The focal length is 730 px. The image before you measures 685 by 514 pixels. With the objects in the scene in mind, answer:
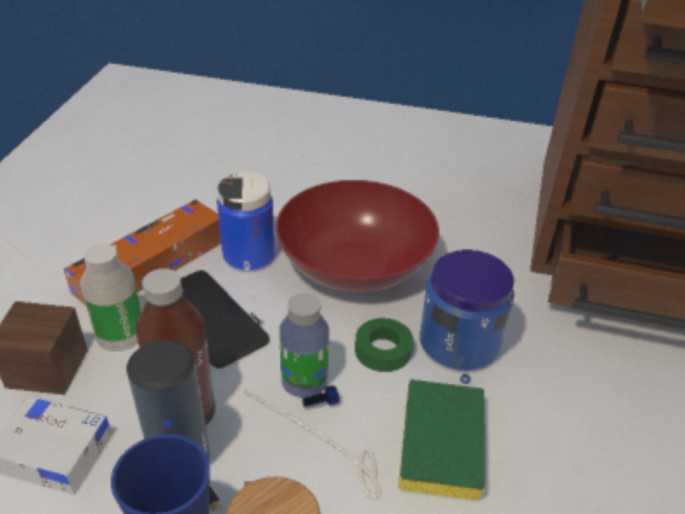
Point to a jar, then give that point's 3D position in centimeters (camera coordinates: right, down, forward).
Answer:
[466,308], at (11.7, 5.0, 68.8)

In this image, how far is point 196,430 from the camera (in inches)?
23.54

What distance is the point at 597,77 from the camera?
0.710 metres

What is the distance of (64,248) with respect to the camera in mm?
877

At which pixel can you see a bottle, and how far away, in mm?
[303, 346], 663 mm

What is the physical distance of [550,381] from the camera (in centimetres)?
73.6

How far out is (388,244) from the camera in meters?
0.891

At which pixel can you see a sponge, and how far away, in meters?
[443, 440], 0.645 meters

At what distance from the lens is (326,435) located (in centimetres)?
67.5

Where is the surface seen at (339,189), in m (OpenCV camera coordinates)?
(-0.004, -0.082, 0.906)

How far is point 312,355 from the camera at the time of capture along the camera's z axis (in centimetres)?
67.2

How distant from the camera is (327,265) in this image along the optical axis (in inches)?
33.88
